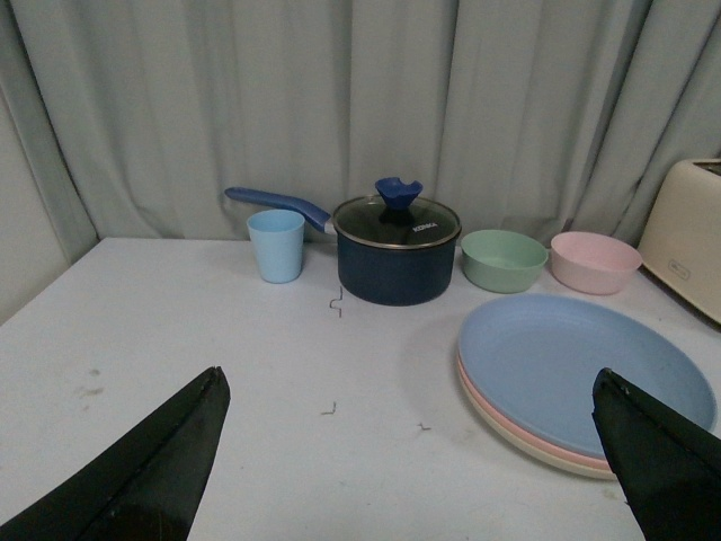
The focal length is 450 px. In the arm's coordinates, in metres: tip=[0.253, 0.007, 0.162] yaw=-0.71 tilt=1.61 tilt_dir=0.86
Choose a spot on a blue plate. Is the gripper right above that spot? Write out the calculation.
Blue plate: at (580, 365)
Spot straight below the gripper: below the picture
Offset right in the picture ≈ 0.235 m
Offset up in the picture ≈ 0.298 m
Picture right, in the arm's axes = (cos(yaw), sin(yaw)) = (cos(-0.71), sin(-0.71)) = (0.758, -0.652)
Picture up, in the arm's axes = (-sin(yaw), cos(yaw)) = (0.652, 0.758)
Move = offset right × picture right + offset up × picture up = 0.235 × (0.758, -0.652) + 0.298 × (0.652, 0.758) = (0.372, 0.073) m
New position = tip + move = (0.253, 0.007) + (0.372, 0.073) = (0.625, 0.080) m
Distance to move = √(0.372² + 0.073²) = 0.379 m
Lined up (within 0.02 m)? 0.379 ≥ 0.02, so no
